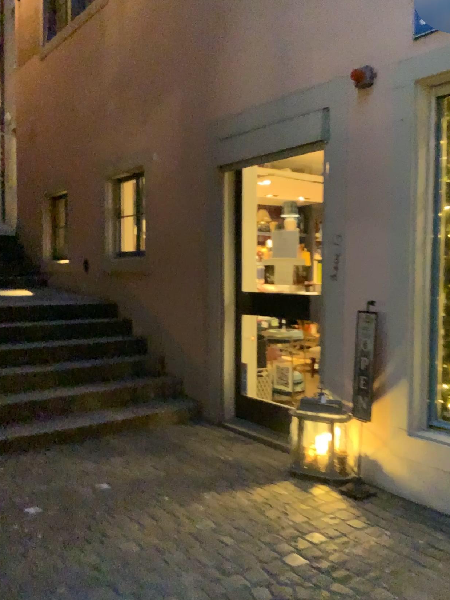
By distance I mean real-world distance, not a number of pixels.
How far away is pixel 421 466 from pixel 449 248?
1.28 metres

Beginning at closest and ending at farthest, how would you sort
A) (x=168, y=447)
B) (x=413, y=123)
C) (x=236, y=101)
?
(x=413, y=123), (x=168, y=447), (x=236, y=101)

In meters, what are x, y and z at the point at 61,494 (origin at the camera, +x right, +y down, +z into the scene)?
(-0.93, 1.11, 3.36)

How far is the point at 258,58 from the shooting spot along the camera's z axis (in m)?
4.39

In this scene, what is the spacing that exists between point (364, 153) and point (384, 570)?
235 cm

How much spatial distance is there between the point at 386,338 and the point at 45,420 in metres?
2.61

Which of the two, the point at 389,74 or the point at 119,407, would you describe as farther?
the point at 119,407

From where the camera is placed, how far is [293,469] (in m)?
3.78

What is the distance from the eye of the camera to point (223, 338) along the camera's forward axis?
4.85 meters

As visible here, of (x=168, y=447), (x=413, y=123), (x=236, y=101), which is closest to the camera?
(x=413, y=123)

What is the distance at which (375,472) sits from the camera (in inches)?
141

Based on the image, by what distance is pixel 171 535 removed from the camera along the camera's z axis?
287 centimetres

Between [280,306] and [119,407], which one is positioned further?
[119,407]

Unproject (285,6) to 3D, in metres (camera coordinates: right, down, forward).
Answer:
(0.43, -2.10, 4.14)

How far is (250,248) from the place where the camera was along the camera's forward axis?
4.67 meters

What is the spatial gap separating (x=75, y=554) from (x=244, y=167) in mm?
2969

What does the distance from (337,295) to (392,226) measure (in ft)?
1.96

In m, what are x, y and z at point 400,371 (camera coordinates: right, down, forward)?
(1.05, 0.43, 3.47)

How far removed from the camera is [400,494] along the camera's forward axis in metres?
3.40

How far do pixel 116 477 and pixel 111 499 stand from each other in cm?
35

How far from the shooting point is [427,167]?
3.33 m

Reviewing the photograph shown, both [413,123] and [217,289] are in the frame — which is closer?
[413,123]

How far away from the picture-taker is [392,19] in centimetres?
339
